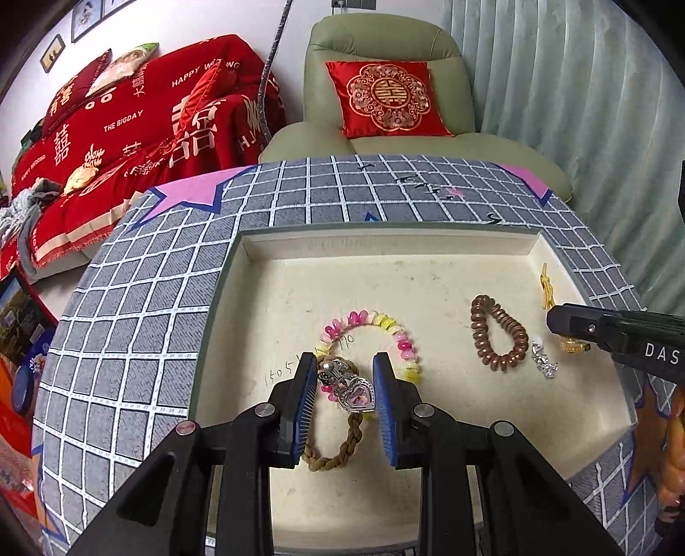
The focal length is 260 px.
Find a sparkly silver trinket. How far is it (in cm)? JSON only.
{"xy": [353, 391], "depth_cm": 13.3}
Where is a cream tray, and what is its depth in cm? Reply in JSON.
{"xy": [284, 284], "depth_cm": 20.5}
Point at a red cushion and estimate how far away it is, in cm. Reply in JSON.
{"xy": [384, 97], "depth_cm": 74.3}
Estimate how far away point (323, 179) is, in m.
0.329
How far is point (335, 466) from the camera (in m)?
0.116
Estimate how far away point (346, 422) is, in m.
0.137
